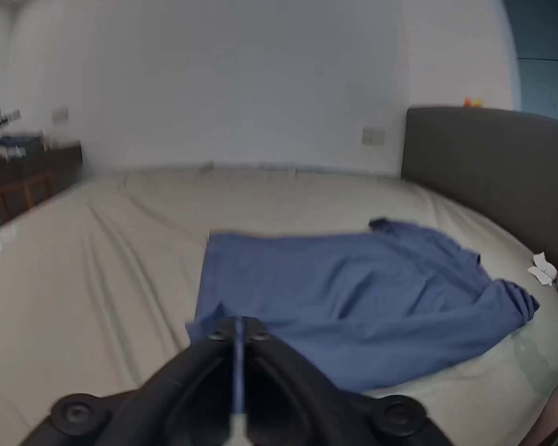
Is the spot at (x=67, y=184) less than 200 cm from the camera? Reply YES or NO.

YES

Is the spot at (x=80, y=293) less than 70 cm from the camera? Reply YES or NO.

YES

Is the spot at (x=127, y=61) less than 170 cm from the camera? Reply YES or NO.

YES

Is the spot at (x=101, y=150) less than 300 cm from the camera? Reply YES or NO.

YES

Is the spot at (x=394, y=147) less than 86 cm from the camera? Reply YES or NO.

NO

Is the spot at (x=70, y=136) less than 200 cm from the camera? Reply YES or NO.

YES

